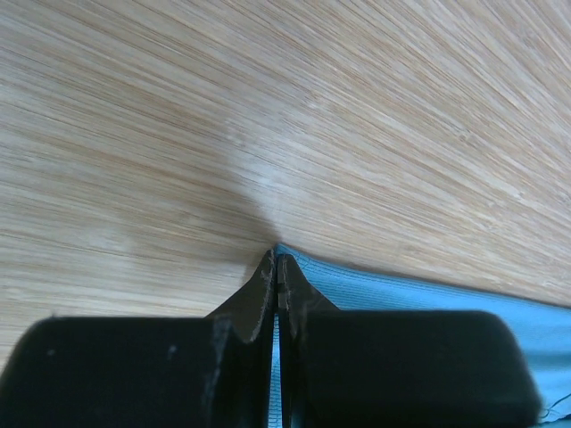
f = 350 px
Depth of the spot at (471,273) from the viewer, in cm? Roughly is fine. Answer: It's about 22 cm away.
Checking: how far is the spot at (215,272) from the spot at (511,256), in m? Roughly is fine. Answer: The distance is about 0.19 m.
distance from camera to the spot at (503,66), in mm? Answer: 150 mm or so.
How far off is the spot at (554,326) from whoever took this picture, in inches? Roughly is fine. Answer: About 12 in.
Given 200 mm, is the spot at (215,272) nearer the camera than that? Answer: Yes.
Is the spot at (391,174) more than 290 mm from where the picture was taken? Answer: No.
